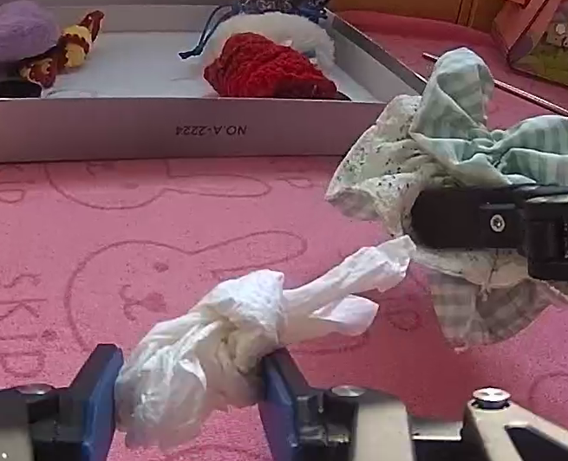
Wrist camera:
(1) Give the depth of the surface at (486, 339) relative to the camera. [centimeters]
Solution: 21.0 cm from the camera.
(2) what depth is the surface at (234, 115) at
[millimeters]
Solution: 324 mm from the camera.
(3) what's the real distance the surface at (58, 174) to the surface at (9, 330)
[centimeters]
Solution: That's roughly 10.9 cm.
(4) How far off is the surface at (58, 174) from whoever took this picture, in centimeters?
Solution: 29.6 cm, roughly.
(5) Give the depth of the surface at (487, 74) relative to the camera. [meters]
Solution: Somewhere near 0.235 m.
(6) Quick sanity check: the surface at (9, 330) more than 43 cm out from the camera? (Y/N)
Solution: N
